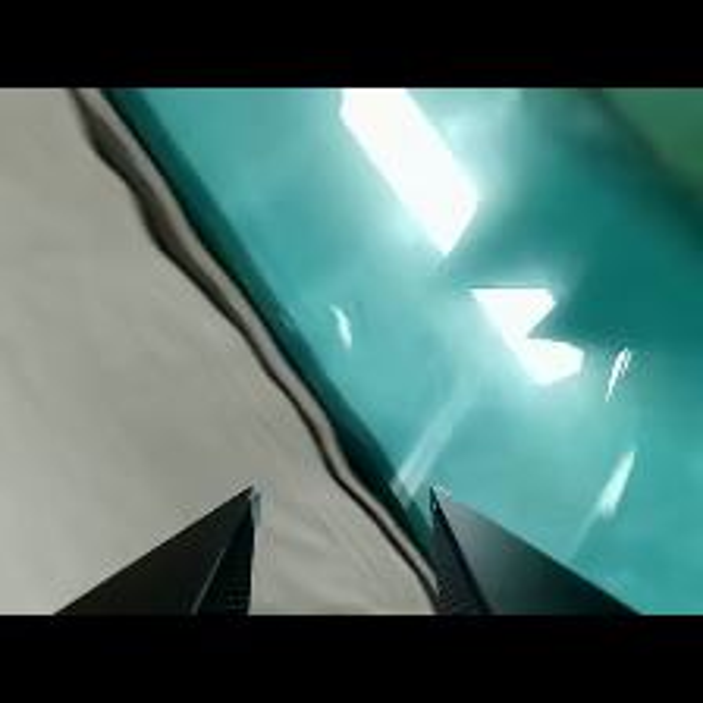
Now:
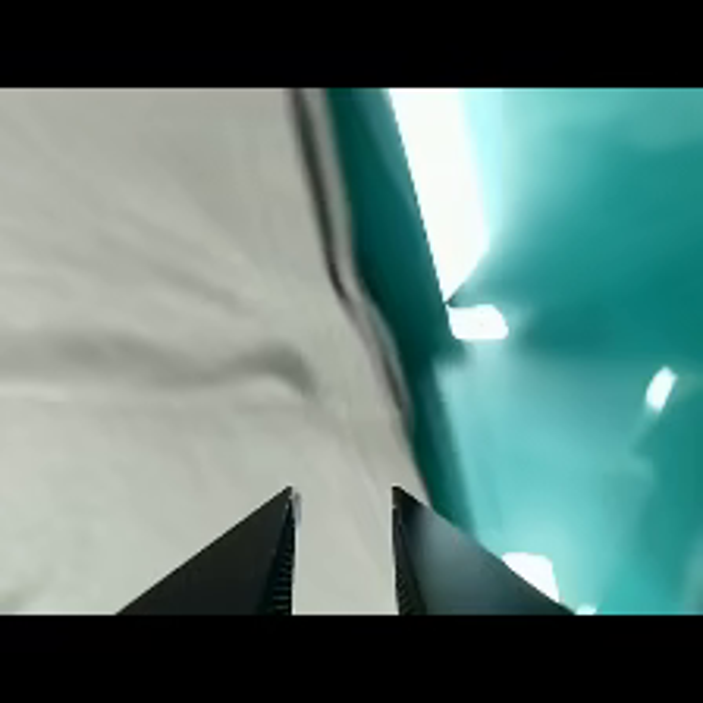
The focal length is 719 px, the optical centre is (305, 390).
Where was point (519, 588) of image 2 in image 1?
on the gripper
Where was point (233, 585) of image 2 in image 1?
on the gripper
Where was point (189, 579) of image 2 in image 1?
on the gripper
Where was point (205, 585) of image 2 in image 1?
on the gripper
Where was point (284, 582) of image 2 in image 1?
on the gripper
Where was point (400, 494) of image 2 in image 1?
on the gripper
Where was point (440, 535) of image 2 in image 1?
on the gripper
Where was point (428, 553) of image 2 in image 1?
on the gripper
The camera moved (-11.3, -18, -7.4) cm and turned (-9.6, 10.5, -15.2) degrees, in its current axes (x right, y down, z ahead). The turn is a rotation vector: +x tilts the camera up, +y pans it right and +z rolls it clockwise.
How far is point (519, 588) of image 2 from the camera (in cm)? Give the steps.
Match in image 1: it moves with the camera, so can't triangulate
Depth by eye ≈ 13.4 cm
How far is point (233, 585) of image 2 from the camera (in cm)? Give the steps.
Match in image 1: it moves with the camera, so can't triangulate
Depth by eye ≈ 13.8 cm
